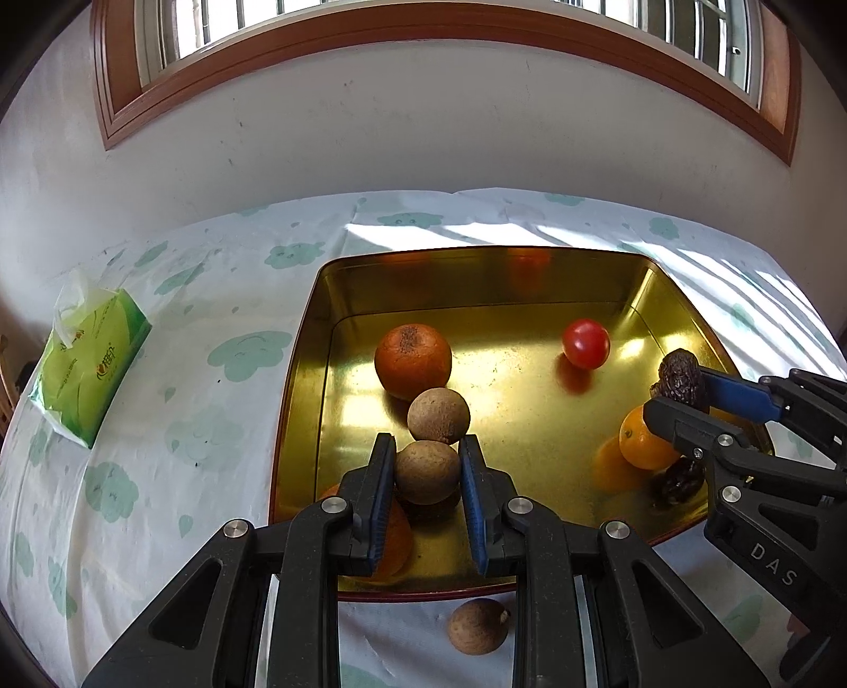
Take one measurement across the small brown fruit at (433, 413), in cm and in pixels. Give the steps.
Actual size ≈ 2.4 cm
Edges: (408, 410), (470, 419)
Size in pixels = √((470 - 408)² + (419 - 410)²) = 63 px
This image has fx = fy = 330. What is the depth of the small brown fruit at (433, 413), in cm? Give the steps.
Distance = focal length × actual size / size in pixels = 330 × 2.4 / 63 = 12.6 cm
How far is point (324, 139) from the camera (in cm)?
42.1
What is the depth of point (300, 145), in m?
0.42
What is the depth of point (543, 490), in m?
0.14
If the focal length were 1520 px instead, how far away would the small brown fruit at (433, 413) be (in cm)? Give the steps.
Distance = focal length × actual size / size in pixels = 1520 × 2.4 / 63 = 57.9 cm
